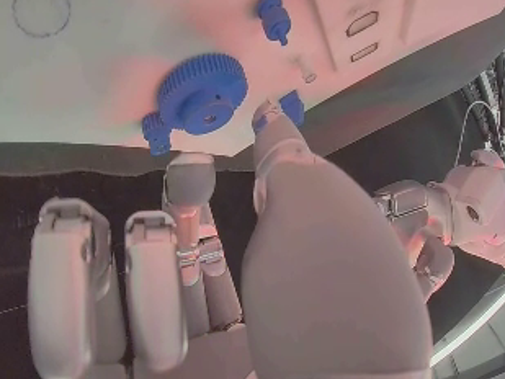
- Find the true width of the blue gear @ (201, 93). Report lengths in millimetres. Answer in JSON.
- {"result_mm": 57}
